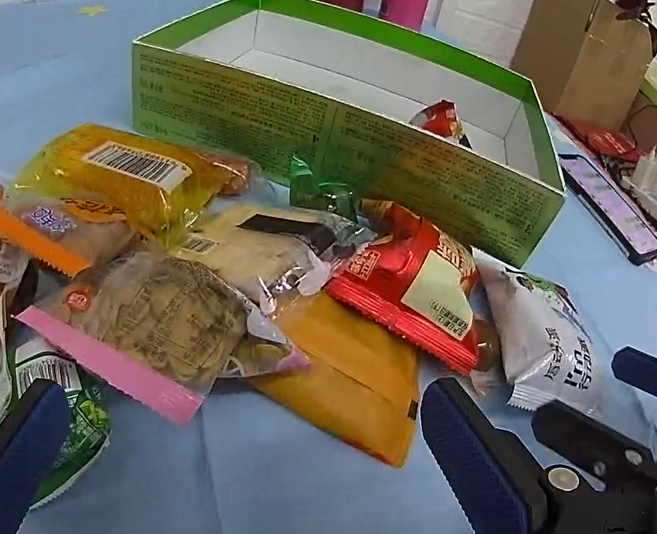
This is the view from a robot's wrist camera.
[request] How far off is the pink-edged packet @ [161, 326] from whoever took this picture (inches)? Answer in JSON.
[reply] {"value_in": 4.9}
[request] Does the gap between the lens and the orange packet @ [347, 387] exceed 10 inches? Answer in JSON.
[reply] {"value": false}
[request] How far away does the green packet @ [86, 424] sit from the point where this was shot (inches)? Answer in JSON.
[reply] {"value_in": 5.0}
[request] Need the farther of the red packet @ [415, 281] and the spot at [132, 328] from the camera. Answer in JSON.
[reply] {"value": "red packet @ [415, 281]"}
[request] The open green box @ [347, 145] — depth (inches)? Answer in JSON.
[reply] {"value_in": 10.0}
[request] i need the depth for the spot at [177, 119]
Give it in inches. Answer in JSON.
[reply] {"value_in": 10.8}
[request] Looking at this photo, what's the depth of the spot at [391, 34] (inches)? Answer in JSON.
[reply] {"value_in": 15.3}
